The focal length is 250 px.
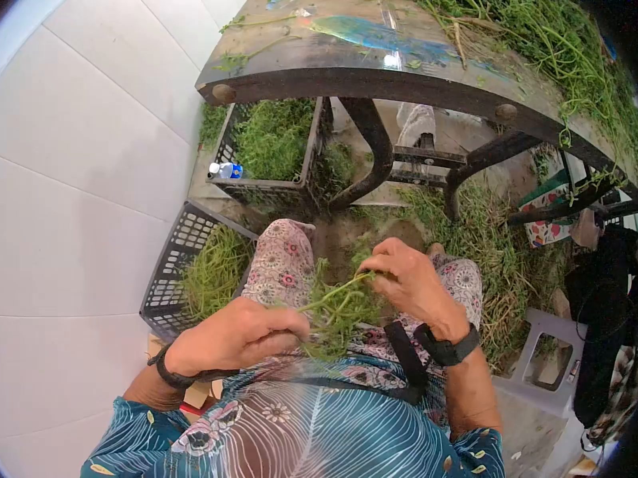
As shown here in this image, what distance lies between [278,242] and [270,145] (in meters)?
0.448

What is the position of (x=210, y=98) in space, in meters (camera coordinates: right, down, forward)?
(-0.133, -0.180, 0.251)

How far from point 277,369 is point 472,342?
0.267 m

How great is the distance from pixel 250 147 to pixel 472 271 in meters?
0.771

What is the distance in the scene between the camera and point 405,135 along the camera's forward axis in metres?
0.563

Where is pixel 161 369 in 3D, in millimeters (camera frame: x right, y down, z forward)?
(-164, 139, 192)

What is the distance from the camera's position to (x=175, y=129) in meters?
0.930

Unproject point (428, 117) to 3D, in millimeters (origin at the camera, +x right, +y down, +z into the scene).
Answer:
(267, -289, 492)

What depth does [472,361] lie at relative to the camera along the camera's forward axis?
0.725 feet

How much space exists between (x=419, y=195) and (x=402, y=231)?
16.1 cm

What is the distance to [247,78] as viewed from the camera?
0.730 feet

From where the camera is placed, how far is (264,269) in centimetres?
43.0

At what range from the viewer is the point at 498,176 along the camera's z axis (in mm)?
886

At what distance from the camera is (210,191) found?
1043 mm

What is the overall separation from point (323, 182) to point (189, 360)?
2.812ft

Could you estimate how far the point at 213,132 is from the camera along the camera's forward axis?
3.536ft

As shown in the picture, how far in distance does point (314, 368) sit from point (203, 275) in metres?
0.619

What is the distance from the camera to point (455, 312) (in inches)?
9.49
